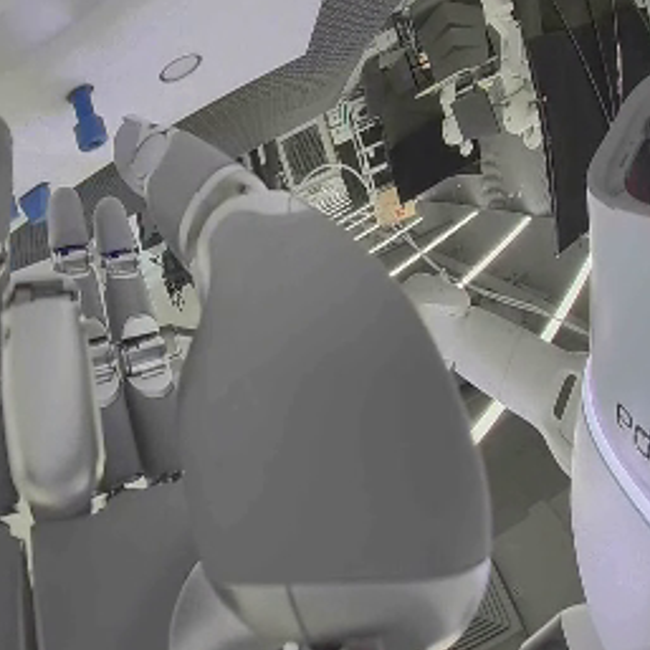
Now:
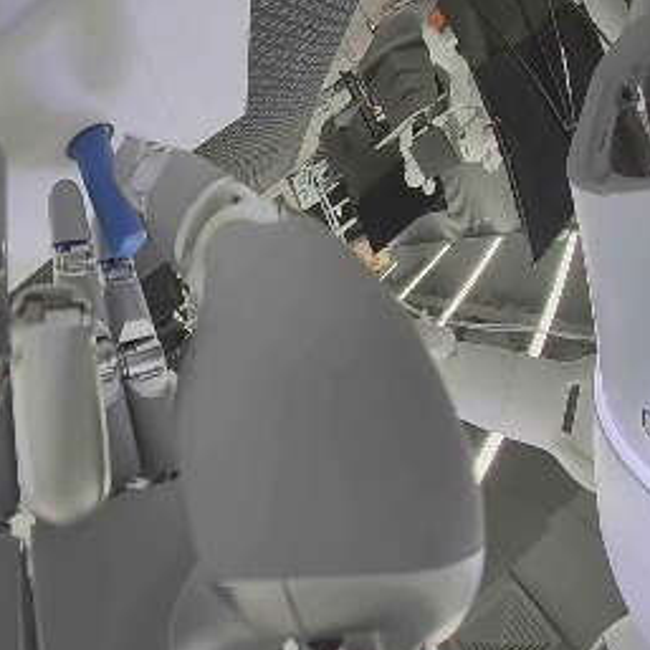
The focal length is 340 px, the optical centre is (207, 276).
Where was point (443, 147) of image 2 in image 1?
[485, 112]
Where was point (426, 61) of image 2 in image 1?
[479, 20]
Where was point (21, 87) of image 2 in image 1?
[143, 19]
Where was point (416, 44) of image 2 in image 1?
[471, 0]
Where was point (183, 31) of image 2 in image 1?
out of view
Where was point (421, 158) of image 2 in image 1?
[461, 117]
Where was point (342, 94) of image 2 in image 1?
[389, 34]
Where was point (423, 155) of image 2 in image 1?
[464, 115]
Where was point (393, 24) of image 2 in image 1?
out of view
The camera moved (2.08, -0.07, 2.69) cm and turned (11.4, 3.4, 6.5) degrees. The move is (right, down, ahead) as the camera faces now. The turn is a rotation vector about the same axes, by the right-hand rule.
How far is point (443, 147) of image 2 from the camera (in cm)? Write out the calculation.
In image 1: (485, 112)
Lens distortion: too large to triangulate
Depth by eye ≈ 166.6 cm
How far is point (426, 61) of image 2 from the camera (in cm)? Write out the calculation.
In image 1: (479, 20)
Lens distortion: too large to triangulate
Depth by eye ≈ 122.4 cm
